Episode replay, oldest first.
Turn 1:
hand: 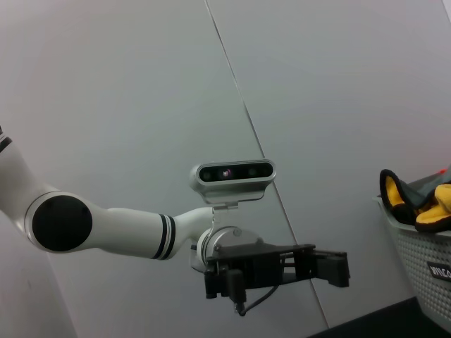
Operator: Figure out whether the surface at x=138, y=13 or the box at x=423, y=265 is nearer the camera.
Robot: The box at x=423, y=265
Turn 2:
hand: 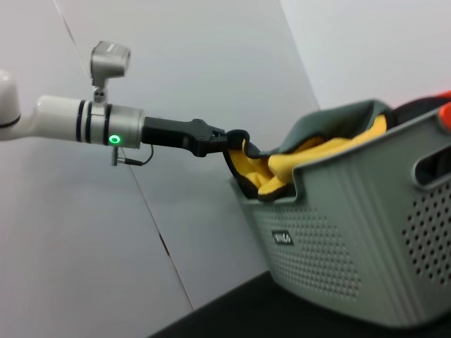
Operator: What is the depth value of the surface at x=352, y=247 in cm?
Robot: About 44.3 cm
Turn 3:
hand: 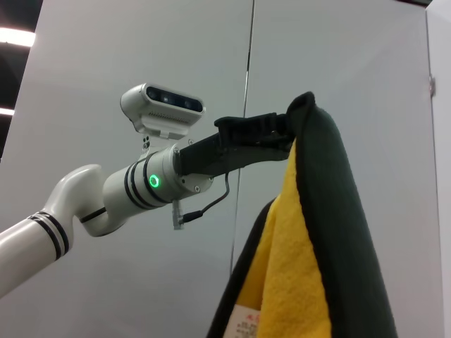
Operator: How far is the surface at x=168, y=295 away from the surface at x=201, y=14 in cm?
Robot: About 56.3 cm
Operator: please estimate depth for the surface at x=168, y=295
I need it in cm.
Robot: About 73.1 cm
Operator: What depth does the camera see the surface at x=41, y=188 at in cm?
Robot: About 74.4 cm
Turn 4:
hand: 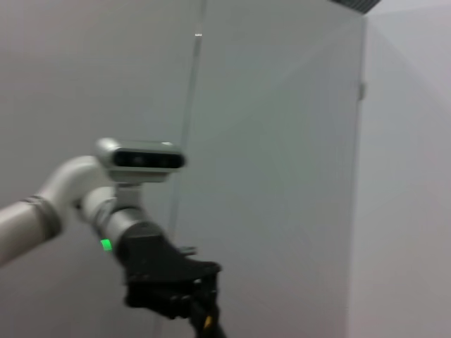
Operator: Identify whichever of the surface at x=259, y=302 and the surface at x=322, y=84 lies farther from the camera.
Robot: The surface at x=322, y=84
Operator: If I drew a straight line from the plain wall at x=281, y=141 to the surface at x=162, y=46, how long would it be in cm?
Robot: About 32.9 cm
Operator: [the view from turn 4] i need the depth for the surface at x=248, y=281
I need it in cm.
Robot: About 87.7 cm
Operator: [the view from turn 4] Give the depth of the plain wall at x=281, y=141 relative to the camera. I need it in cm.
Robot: About 96.3 cm
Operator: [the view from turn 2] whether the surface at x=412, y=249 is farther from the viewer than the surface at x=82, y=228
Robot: No
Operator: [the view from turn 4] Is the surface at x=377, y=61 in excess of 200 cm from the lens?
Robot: No
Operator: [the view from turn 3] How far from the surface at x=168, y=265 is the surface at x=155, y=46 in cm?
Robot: About 43.2 cm
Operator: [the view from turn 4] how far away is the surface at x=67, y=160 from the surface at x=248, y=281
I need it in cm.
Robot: About 42.5 cm
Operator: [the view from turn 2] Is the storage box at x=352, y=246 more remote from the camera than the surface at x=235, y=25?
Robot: No
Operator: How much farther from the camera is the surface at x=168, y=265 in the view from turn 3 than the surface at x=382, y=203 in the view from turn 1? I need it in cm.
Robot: 11.2 cm
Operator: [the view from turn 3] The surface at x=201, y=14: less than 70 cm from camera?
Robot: No
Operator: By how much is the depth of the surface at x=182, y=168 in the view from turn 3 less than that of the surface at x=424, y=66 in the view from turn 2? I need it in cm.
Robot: 22.3 cm
